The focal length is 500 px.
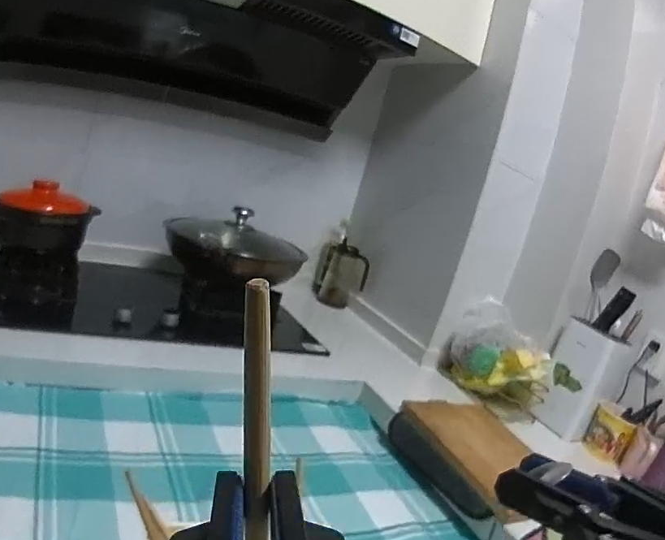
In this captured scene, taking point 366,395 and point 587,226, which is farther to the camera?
point 587,226

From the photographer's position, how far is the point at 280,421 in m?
0.815

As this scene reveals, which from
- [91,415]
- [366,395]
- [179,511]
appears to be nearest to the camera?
[179,511]

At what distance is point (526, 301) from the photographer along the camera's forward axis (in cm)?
115.6

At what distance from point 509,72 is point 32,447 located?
117.1 centimetres

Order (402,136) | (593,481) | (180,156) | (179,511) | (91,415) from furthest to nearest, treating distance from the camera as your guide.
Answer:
1. (402,136)
2. (180,156)
3. (91,415)
4. (179,511)
5. (593,481)

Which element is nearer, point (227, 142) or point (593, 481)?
point (593, 481)

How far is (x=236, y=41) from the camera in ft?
3.423

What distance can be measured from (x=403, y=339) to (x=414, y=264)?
0.188m

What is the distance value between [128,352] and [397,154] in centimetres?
91.8

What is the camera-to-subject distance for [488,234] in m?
1.127

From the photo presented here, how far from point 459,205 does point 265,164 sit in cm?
53.5

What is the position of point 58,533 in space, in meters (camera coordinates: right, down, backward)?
(-0.288, 0.275, -0.422)

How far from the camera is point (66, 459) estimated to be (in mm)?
541

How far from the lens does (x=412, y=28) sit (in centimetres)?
101.3

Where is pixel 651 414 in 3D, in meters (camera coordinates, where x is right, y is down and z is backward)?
(0.718, 0.273, -0.911)

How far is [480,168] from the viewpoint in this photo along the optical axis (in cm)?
109.7

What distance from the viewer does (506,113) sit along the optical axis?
104.9 cm

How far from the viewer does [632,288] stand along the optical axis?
3.491 ft

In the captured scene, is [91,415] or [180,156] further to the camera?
[180,156]

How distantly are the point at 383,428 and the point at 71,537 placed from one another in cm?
59.2

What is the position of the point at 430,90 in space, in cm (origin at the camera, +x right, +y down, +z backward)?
(27.3, -48.5, -127.4)

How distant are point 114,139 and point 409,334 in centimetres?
87.5
